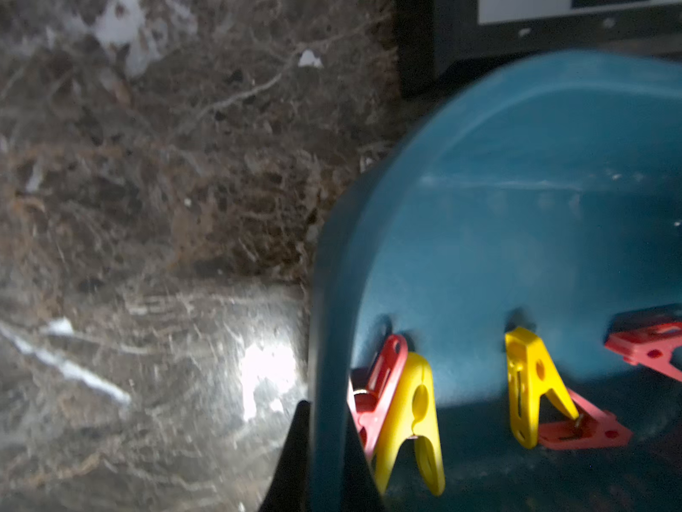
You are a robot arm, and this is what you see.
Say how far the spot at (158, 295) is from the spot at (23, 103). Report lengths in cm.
7.8 cm.
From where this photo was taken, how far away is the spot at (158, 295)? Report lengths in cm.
11.6 cm.
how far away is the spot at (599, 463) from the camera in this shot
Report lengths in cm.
17.0 cm.
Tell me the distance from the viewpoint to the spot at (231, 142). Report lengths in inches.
4.3 in.
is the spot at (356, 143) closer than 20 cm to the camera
Yes.
